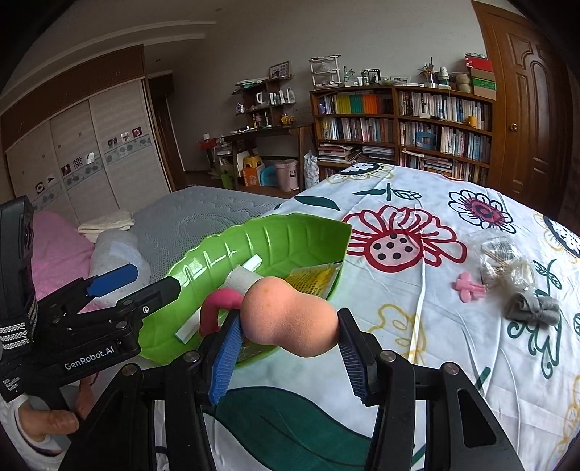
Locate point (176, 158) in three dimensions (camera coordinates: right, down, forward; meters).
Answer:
(-2.479, -2.090, 4.019)

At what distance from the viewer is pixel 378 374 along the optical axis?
7.0cm

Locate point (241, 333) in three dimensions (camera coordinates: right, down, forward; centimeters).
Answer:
(-2.7, 4.1, 11.3)

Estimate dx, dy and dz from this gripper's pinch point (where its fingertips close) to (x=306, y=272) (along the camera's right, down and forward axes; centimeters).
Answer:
(1.3, -2.0, 9.4)

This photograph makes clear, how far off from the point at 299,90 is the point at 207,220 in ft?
5.95

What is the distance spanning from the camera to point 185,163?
417.2cm

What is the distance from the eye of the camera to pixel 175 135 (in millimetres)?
3974

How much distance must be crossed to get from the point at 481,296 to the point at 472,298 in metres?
0.01

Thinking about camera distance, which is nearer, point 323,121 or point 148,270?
point 148,270

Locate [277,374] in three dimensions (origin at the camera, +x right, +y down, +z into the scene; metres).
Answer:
(-0.012, 0.098, 0.166)

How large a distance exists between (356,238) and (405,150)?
1658mm

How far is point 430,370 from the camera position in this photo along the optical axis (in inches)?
2.65

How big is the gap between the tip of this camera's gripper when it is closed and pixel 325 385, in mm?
74

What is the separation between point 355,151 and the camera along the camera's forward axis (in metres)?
1.81

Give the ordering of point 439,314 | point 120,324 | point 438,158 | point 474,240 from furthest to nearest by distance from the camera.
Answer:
point 438,158 > point 474,240 > point 439,314 > point 120,324

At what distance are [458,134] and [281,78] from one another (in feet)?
6.01

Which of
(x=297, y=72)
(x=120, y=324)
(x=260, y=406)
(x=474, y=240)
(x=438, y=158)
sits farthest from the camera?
(x=297, y=72)

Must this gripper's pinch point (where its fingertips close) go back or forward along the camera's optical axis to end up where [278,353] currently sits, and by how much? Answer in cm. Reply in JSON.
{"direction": "forward", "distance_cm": 5.3}

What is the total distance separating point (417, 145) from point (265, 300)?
1886 mm

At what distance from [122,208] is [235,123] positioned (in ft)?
6.54

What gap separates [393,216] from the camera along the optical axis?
31.6 cm

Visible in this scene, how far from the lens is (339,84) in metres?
1.51

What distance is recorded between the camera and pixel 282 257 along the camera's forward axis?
280mm

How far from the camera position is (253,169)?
8.705ft

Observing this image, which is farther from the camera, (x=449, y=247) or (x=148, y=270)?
(x=148, y=270)

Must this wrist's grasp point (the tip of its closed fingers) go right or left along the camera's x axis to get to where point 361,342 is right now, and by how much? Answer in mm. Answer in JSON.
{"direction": "right", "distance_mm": 28}

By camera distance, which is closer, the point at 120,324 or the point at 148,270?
the point at 120,324
